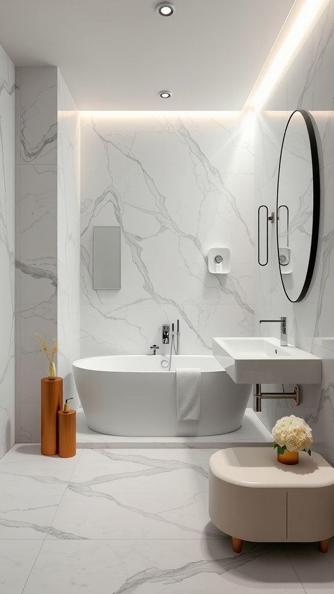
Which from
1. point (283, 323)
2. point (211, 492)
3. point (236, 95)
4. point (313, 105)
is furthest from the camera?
point (236, 95)

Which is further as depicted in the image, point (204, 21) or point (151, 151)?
point (151, 151)

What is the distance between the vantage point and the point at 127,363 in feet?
14.6

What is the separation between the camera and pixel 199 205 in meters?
4.61

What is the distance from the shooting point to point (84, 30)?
315cm

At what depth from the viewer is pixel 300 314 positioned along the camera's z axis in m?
3.04

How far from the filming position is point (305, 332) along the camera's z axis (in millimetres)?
2941

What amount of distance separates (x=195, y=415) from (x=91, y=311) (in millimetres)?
1550

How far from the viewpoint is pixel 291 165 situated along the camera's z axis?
3.17 m

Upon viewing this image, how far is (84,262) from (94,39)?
77.6 inches

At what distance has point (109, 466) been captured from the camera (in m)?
3.22

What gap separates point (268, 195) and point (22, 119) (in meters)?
2.00

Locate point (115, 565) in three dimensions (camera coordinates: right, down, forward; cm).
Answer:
(-22, 114, 208)

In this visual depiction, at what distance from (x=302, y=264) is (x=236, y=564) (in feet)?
5.47

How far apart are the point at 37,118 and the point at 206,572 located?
3.16 meters

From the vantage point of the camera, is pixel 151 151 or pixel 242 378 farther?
pixel 151 151

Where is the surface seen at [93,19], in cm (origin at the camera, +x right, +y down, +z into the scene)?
(-46, -172, 303)

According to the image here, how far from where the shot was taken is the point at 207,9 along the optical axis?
293 centimetres

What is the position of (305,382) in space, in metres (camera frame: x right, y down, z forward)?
(0.74, 0.46, 2.61)

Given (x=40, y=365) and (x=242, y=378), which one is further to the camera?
(x=40, y=365)

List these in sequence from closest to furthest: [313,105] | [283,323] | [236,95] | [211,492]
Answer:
1. [211,492]
2. [313,105]
3. [283,323]
4. [236,95]

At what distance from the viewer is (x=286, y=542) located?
2152mm

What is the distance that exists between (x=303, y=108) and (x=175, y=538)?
2.49m
